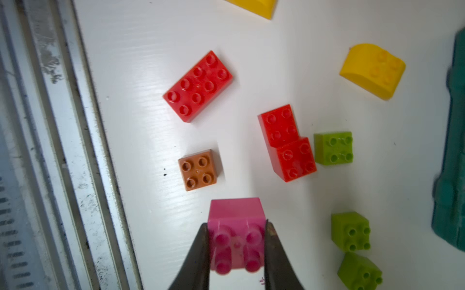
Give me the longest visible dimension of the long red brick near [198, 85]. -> ~6.3cm.
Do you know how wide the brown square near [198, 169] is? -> ~3.3cm.
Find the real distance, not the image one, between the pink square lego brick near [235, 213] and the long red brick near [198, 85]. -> ~11.6cm.
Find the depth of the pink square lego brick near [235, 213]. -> ~9.2cm.
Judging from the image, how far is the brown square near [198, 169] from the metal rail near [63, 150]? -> ~14.1cm.
